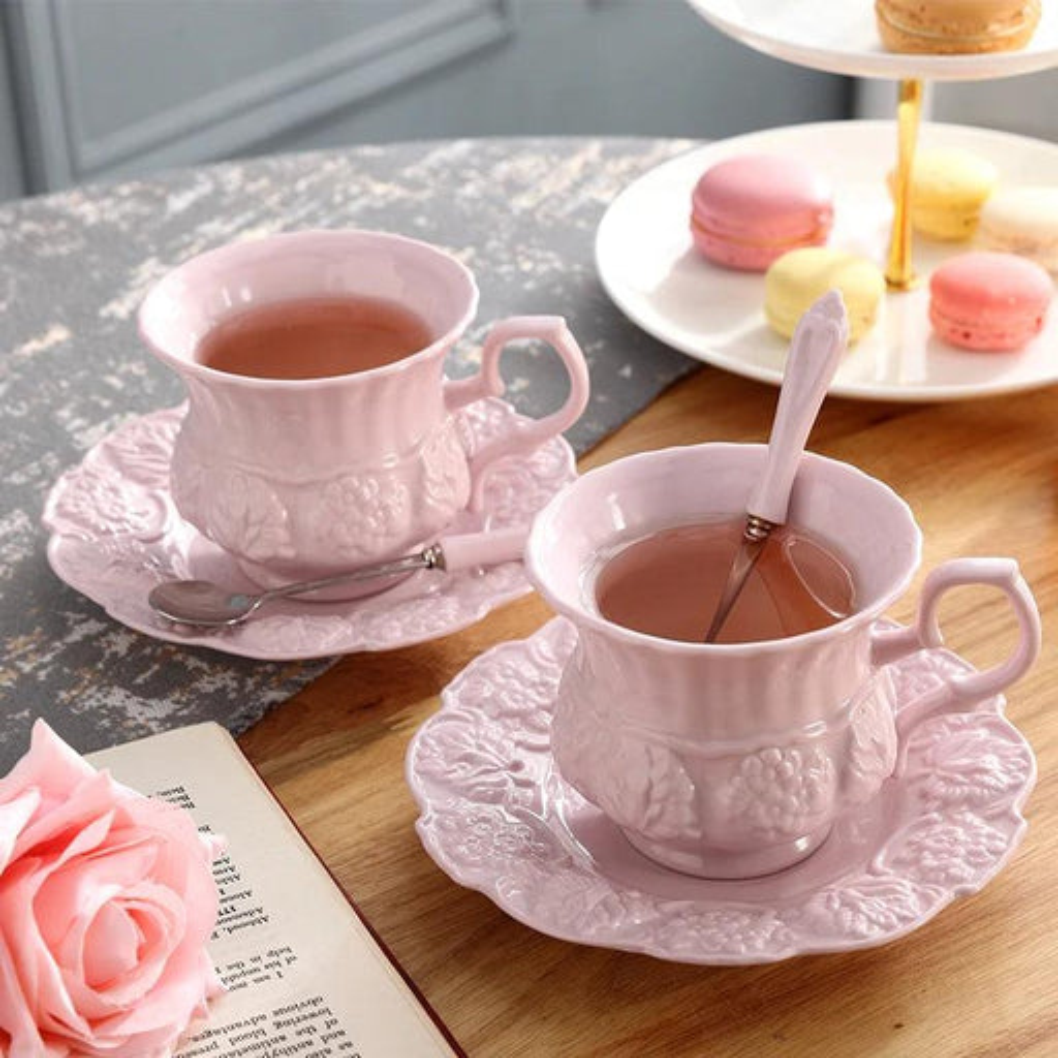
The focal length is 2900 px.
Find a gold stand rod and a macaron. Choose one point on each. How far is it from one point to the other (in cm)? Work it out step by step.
Gold stand rod: at (904, 187), depth ≈ 99.3 cm
Macaron: at (759, 209), depth ≈ 100.6 cm
Gap across the image ≈ 4.9 cm
Depth gap = 100.6 - 99.3 = 1.3 cm
Total distance = √(gap across the image² + depth gap²) = √(4.9² + 1.3²) = 5.1 cm
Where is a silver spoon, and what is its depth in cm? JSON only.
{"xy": [246, 606], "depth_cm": 82.6}
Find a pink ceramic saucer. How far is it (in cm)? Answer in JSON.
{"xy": [674, 910], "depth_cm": 71.2}
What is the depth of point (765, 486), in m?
0.738
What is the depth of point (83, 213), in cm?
108.6
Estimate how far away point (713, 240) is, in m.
1.024
